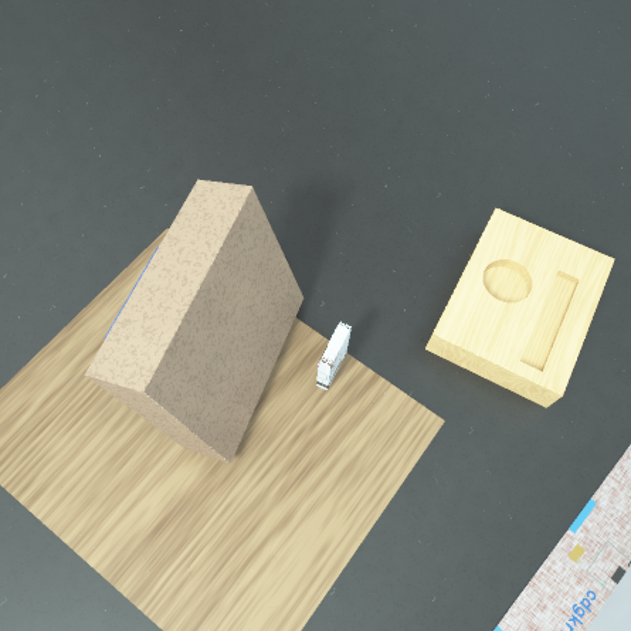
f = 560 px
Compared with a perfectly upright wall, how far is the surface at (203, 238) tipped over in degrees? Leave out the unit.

73

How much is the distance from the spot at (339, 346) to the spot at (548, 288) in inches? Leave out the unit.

7.8

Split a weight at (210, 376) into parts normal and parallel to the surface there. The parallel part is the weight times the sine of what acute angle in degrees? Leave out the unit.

73

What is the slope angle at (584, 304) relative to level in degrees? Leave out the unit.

0

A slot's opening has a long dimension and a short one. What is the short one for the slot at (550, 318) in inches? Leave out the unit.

0.8

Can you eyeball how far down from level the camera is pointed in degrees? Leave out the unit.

63

